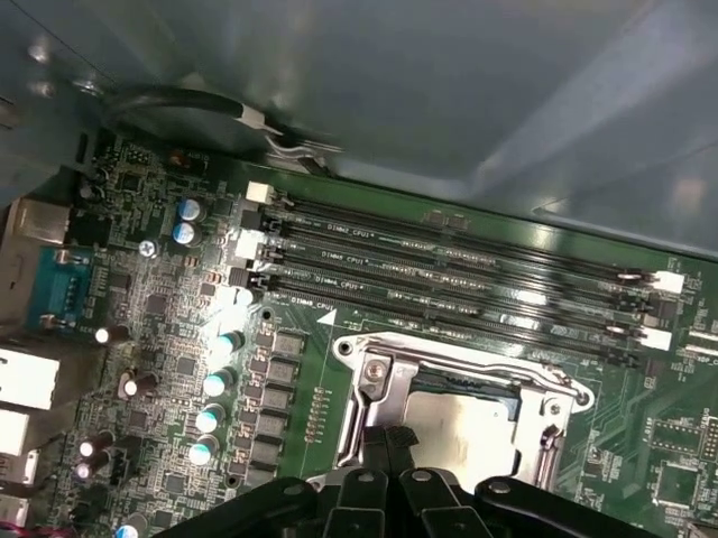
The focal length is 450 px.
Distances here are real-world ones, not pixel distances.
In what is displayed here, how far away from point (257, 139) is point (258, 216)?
0.026 metres

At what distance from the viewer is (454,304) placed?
0.170 metres

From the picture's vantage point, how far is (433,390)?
16.6cm

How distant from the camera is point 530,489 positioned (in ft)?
0.350

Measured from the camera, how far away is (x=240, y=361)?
0.171 meters

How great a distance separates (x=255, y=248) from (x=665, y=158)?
0.117m

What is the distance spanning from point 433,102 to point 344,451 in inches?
5.03

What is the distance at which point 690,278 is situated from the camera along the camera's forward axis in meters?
0.173

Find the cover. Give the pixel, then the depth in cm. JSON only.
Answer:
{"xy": [376, 387], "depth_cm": 16.8}

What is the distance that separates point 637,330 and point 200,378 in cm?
16.3

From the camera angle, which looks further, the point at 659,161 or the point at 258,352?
the point at 258,352

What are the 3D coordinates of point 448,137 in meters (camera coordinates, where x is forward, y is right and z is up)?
(0.117, 0.024, 0.036)

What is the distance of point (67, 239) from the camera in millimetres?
148

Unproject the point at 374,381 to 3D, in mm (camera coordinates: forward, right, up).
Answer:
(167, 7, -40)

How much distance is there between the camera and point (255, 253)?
0.501 feet

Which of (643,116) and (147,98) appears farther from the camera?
(147,98)

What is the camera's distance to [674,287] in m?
0.155

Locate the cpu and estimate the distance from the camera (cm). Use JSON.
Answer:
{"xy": [466, 430], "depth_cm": 16.4}
